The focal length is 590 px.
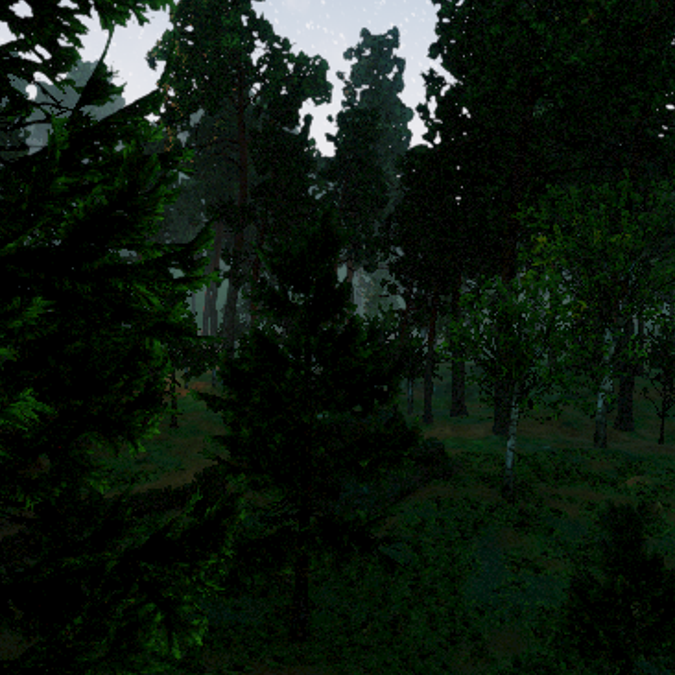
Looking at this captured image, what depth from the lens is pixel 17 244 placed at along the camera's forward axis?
4.70 meters

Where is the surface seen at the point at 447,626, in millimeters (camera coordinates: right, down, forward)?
(3657, 9809, 20288)

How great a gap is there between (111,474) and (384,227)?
33.7 m

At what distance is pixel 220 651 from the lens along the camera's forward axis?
18867mm

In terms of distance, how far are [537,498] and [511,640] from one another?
9484 mm

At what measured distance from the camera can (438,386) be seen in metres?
68.4

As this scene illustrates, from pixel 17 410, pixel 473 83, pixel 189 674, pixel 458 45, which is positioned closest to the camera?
pixel 17 410

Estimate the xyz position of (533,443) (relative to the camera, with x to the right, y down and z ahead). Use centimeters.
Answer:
(1273, 695, 3960)

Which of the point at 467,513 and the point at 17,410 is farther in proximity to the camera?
the point at 467,513

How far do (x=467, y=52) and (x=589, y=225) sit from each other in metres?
19.4

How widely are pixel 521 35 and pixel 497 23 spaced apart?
528 centimetres

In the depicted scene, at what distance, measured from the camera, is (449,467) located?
105ft

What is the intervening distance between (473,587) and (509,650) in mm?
3180

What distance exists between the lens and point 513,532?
2490 cm

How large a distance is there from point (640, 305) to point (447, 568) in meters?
22.3

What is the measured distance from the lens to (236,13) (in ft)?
189

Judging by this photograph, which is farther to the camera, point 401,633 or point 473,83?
point 473,83

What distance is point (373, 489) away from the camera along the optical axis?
29.8 m

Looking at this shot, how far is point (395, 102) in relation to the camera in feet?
250

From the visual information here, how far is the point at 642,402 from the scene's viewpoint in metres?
53.7

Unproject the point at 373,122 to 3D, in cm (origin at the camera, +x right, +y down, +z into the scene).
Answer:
(351, -2225, 6159)

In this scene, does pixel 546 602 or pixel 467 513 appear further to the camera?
pixel 467 513

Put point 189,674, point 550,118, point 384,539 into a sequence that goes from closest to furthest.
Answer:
point 384,539
point 189,674
point 550,118
